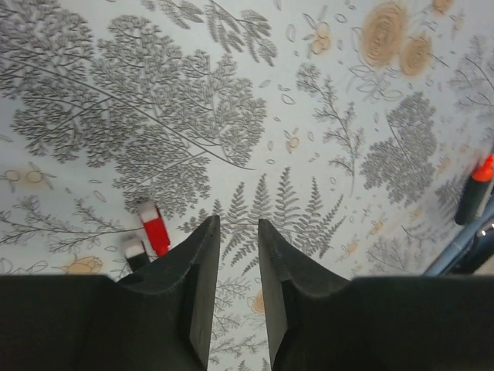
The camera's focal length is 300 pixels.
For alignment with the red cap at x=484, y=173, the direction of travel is right.
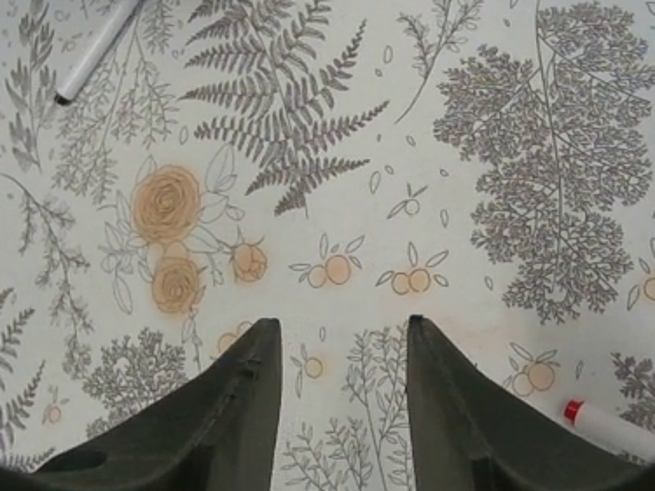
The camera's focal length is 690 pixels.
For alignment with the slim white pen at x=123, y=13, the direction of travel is left.
